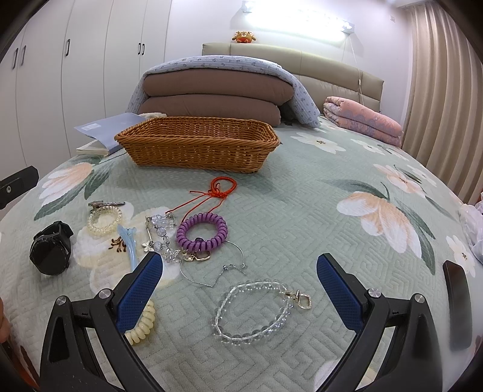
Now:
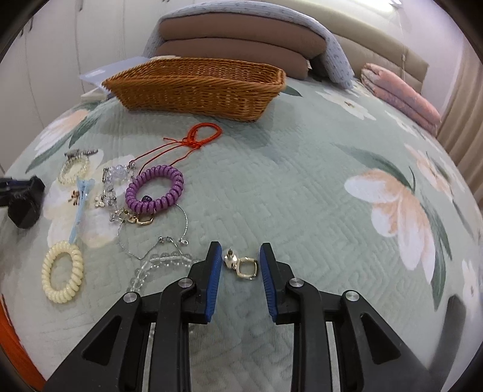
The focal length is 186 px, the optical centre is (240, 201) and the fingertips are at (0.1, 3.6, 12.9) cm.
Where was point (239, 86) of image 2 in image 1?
[247, 145]
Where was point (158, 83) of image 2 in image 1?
[173, 142]
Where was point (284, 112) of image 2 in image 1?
[275, 161]
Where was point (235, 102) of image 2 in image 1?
[243, 157]
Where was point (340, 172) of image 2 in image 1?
[330, 200]
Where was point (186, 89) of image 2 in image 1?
[201, 148]
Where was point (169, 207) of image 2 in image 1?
[221, 244]
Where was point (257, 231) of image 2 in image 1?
[291, 249]
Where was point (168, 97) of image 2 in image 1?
[182, 155]
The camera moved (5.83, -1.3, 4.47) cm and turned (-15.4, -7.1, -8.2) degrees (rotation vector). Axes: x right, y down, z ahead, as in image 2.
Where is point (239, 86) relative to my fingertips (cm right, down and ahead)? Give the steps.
Same point in image 1: (247, 145)
Lens distortion: significant, but it mostly cancels in the depth
Corrected for the turn = (247, 145) rotated by (15.4, 7.1, 8.2) degrees = (286, 86)
Parallax in x = 286 − 239 = 47 px
Pixels from centre = 286 − 240 = 46 px
Depth = (focal length × move right − pixels from centre × move ahead) ÷ parallax = (186 × 5.83 − 46 × 4.47) ÷ 47 = (1084.38 − 205.62) ÷ 47 = 878.76 ÷ 47 = 18.7 cm
Right of the camera ≈ -0.2 cm
Down from the camera ≈ -13.4 cm
From the fingertips = (right, down, depth) − fingertips = (-0.2, -13.4, 18.7) − (0.1, 3.6, 12.9) = (-0.3, -17.0, 5.8) cm
If I closed now, would that point be between the fingertips? no
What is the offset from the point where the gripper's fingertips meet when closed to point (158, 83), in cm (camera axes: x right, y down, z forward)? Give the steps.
Same point in image 1: (173, 142)
Lens distortion: too large to triangulate
Depth ≈ 18.0 cm
Right of the camera ≈ -10.3 cm
Down from the camera ≈ -14.6 cm
From the fingertips = (right, down, depth) − fingertips = (-10.3, -14.6, 18.0) − (0.1, 3.6, 12.9) = (-10.4, -18.2, 5.1) cm
If I closed now, would that point be between the fingertips? no
